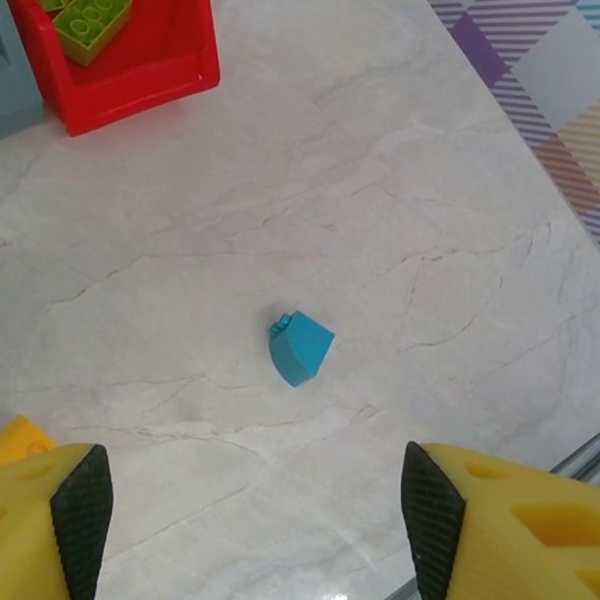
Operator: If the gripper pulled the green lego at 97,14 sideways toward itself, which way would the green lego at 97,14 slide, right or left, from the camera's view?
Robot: right
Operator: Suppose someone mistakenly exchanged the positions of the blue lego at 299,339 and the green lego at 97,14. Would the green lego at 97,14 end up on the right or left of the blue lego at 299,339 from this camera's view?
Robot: right
